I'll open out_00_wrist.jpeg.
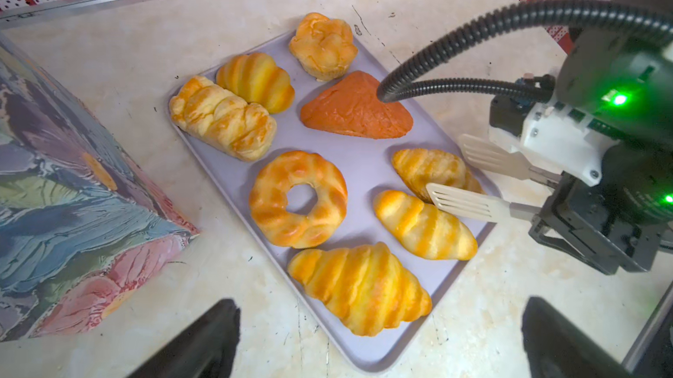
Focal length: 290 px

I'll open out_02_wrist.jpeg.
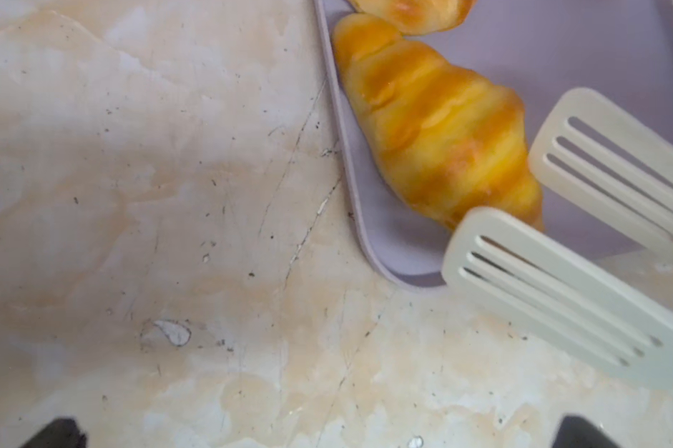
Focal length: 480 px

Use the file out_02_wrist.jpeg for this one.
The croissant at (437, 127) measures 68mm across.
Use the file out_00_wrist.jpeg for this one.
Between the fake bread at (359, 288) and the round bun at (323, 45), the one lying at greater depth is the round bun.
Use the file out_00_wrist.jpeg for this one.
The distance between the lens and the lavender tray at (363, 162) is 379mm.
